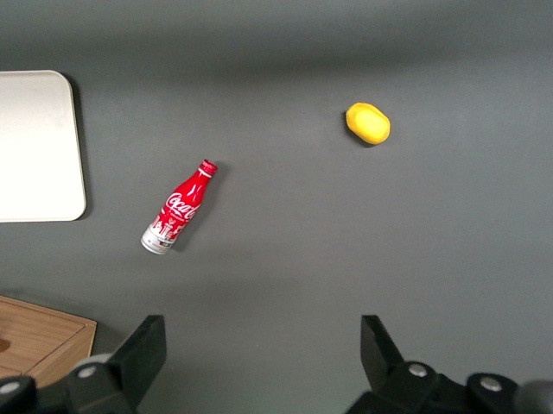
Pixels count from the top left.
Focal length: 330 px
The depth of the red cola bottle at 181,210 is 0.581 m.
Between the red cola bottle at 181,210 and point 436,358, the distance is 0.585 m.
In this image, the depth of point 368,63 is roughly 0.587 m.
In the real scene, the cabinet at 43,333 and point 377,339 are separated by 0.686 m, point to point.
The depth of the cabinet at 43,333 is 0.592 m.
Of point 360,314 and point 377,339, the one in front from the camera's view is point 377,339.
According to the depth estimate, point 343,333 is 0.665 m from the camera.
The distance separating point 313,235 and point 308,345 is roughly 0.229 m.
